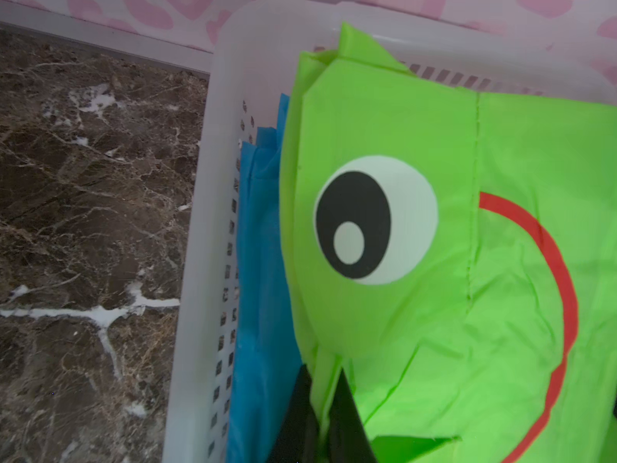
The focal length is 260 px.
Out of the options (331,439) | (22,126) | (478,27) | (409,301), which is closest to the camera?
(331,439)

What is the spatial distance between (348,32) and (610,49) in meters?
0.24

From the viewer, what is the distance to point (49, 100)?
0.704 feet

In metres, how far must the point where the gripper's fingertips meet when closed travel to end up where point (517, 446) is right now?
0.09

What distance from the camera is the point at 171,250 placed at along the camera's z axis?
211 mm

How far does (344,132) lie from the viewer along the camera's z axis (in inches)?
3.71

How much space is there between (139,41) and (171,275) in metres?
0.19

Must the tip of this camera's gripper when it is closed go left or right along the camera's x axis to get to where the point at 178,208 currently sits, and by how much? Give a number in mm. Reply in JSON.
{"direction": "left", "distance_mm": 110}

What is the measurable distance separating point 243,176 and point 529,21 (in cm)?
22.2

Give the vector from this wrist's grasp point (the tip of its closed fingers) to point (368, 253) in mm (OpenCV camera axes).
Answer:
(16, -43, -4)

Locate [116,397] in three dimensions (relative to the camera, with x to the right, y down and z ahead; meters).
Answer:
(-0.135, 0.110, 0.192)

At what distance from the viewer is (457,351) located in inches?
3.74

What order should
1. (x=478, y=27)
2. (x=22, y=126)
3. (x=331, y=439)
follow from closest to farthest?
(x=331, y=439) < (x=478, y=27) < (x=22, y=126)

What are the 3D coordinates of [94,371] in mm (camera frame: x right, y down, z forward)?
(-151, 93, 193)

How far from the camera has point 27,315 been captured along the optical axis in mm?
192

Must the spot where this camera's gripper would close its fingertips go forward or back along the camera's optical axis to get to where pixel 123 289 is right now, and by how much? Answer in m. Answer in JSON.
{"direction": "forward", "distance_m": 0.107}

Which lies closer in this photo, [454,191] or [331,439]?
[331,439]

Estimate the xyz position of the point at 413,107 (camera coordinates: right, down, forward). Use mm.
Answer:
(39, -43, 95)

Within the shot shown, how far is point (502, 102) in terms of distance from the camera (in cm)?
9.5

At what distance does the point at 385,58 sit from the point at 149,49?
23.1 cm

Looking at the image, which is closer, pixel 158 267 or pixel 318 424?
pixel 318 424

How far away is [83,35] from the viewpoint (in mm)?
226

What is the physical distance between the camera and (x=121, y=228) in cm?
20.8

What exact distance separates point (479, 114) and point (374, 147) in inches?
1.68

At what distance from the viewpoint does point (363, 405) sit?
9.4 cm

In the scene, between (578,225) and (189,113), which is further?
(189,113)

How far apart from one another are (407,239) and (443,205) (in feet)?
0.06
